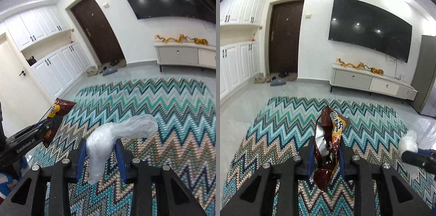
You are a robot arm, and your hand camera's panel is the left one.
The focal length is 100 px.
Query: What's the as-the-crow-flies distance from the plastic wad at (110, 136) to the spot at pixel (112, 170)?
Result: It comes to 11.3 cm.
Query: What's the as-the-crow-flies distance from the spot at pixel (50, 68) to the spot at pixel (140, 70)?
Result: It comes to 163.7 cm.
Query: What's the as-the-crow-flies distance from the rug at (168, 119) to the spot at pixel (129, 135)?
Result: It comes to 14.4 cm.
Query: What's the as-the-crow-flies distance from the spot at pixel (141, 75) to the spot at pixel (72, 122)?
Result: It comes to 133.7 cm.
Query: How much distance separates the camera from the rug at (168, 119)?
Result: Maybe 20.5 cm.
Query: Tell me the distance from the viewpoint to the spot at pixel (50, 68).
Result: Approximately 163.2 cm.
